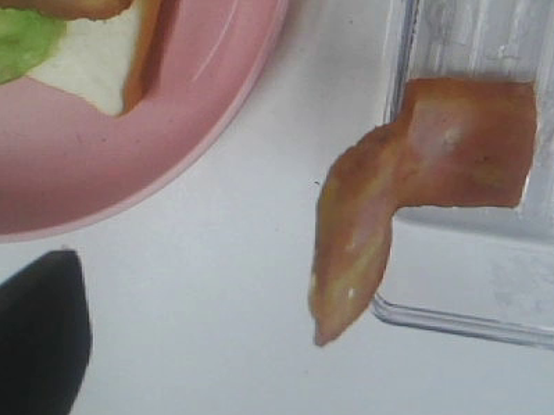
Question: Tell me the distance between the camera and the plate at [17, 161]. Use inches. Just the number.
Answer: 8.8

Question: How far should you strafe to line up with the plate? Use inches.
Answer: left: 3.9

